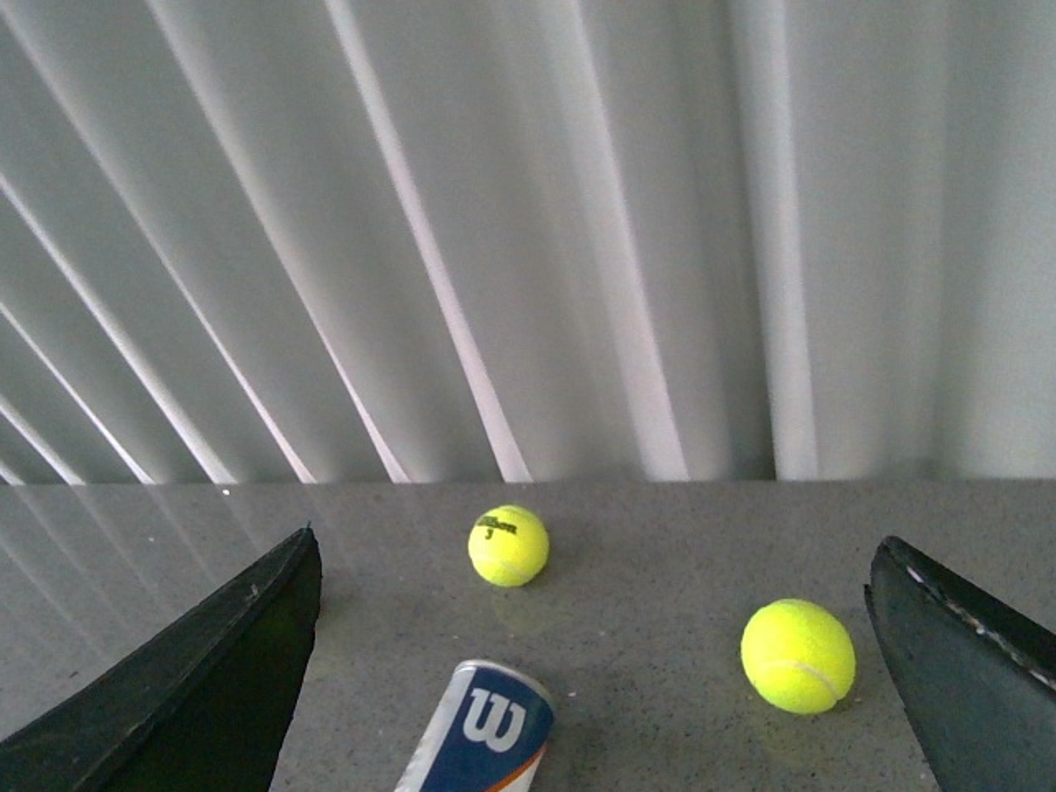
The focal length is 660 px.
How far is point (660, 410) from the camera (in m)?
0.586
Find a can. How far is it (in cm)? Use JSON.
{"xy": [485, 735], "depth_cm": 38.8}
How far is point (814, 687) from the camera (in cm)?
38.1
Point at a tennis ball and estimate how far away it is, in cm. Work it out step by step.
Position in the image: (797, 650)
Edge pixels: (760, 694), (836, 618)
Apparent size = sqrt((836 - 760)^2 + (694 - 618)^2) = 107 px
Actual size: about 6.6 cm
Depth = focal length * actual size / apparent size = 660 * 6.6 / 107 = 40.7 cm
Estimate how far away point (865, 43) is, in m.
0.387
